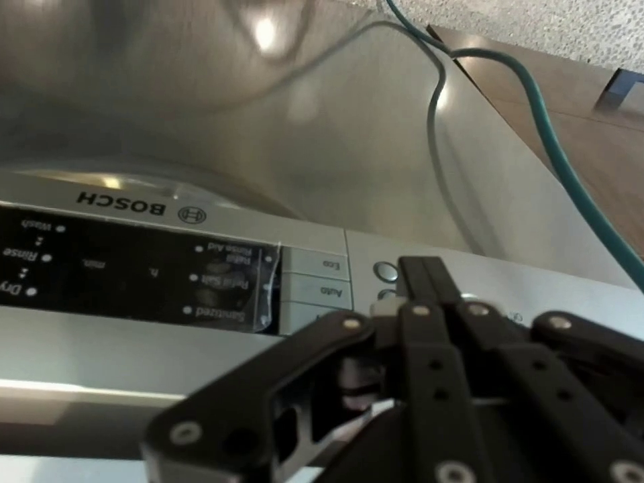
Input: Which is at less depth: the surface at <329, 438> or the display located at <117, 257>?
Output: the surface at <329, 438>
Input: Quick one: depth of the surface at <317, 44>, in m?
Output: about 0.539 m
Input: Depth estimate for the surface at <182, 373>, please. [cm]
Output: about 16.0 cm
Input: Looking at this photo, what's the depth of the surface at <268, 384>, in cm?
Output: about 9.8 cm
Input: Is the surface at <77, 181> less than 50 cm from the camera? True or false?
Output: true
